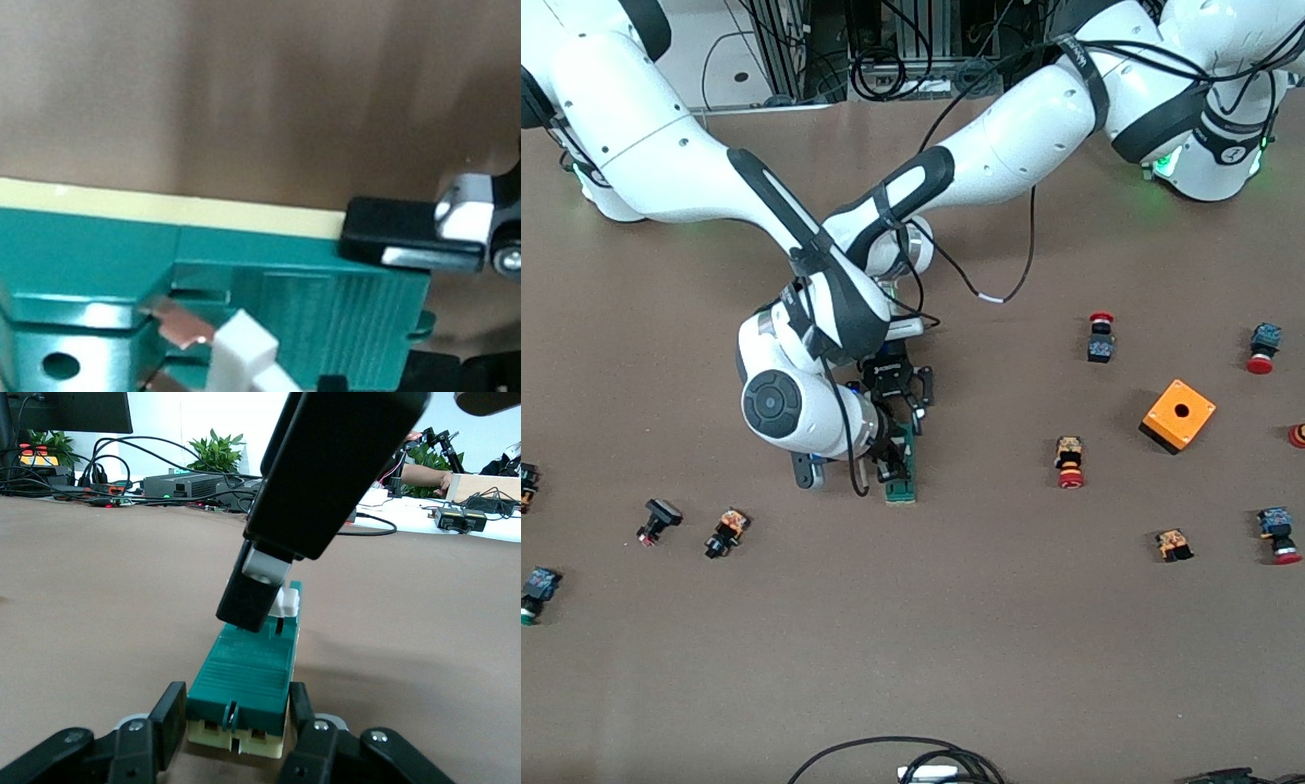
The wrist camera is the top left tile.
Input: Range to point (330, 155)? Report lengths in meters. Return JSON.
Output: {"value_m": 0.182}
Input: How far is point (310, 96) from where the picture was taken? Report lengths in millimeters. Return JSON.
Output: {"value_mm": 174}
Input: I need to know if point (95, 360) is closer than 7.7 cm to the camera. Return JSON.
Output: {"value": false}
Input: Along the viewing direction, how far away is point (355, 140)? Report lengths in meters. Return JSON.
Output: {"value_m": 0.180}
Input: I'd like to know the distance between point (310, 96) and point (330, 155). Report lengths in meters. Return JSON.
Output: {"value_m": 0.019}
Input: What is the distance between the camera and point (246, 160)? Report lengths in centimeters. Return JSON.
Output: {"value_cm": 18.2}
